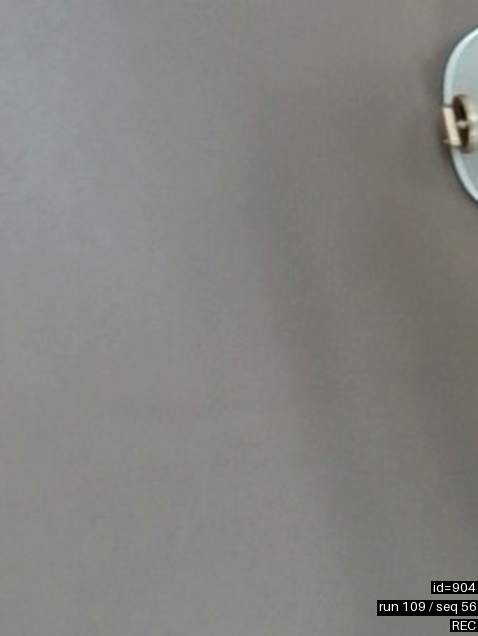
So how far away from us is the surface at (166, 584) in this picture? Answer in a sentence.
The surface at (166, 584) lies at roughly 64.0 cm from the camera.
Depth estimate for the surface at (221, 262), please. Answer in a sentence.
The picture puts the surface at (221, 262) at a depth of 61.4 cm.
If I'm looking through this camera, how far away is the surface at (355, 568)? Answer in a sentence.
The surface at (355, 568) appears at a camera distance of 65.9 cm.
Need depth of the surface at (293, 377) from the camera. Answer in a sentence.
The surface at (293, 377) appears at a camera distance of 63.2 cm.
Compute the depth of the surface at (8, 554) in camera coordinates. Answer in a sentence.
Along the camera's viewing axis, the surface at (8, 554) is 62.1 cm out.
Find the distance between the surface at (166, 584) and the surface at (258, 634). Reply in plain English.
Straight-line distance, the surface at (166, 584) to the surface at (258, 634): 7.6 cm.
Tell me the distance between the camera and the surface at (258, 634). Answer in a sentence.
The picture puts the surface at (258, 634) at a depth of 65.5 cm.
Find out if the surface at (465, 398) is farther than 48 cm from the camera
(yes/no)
Yes.
